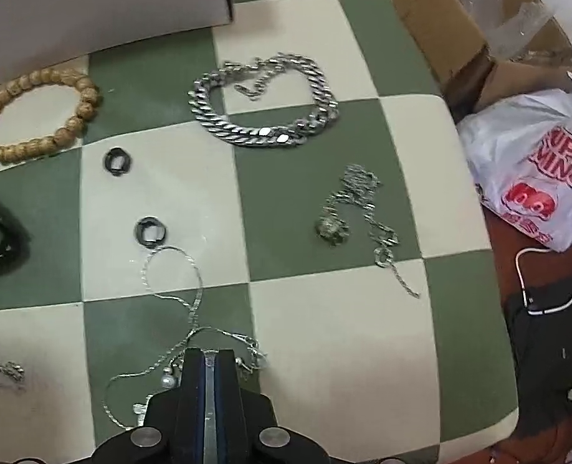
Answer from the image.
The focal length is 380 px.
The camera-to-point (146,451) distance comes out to seven centimetres.
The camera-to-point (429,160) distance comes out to eighteen centimetres.
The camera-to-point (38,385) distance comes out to fourteen centimetres.
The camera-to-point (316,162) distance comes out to seventeen centimetres.
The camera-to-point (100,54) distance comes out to nineteen centimetres.
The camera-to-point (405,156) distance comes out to eighteen centimetres.
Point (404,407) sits fifteen centimetres from the camera.
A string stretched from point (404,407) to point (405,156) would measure eleven centimetres.
